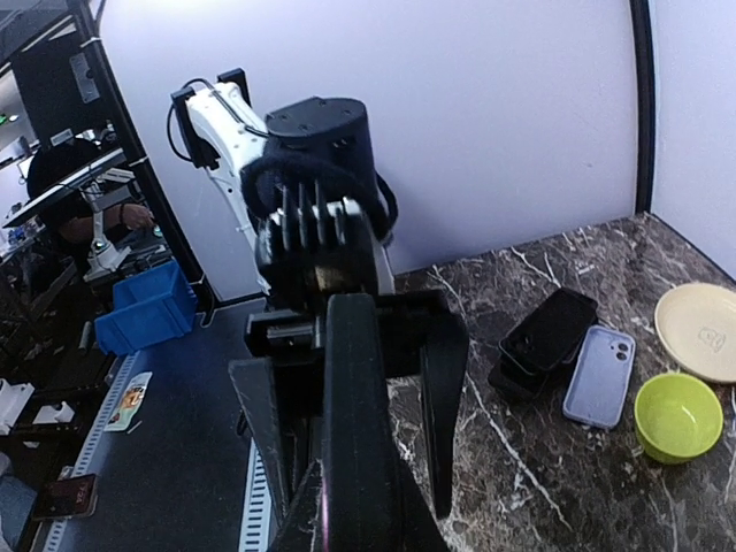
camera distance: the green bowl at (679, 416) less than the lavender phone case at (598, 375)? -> yes
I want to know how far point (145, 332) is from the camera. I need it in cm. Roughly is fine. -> 75 cm
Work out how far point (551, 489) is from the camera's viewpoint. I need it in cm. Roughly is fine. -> 35 cm
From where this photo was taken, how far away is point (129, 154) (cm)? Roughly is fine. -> 63 cm
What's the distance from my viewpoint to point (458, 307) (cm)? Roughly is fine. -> 64 cm
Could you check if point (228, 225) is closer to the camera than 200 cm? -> yes
